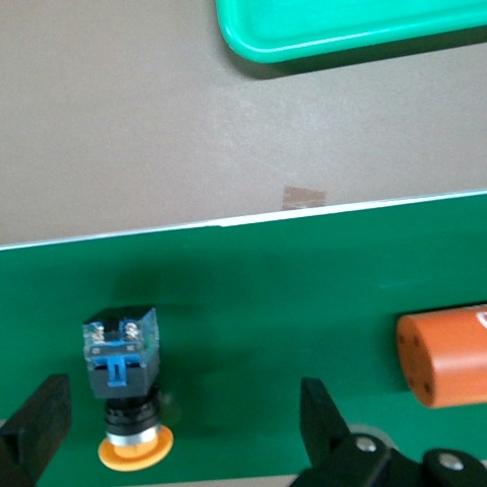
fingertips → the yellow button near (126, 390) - 3.4 cm
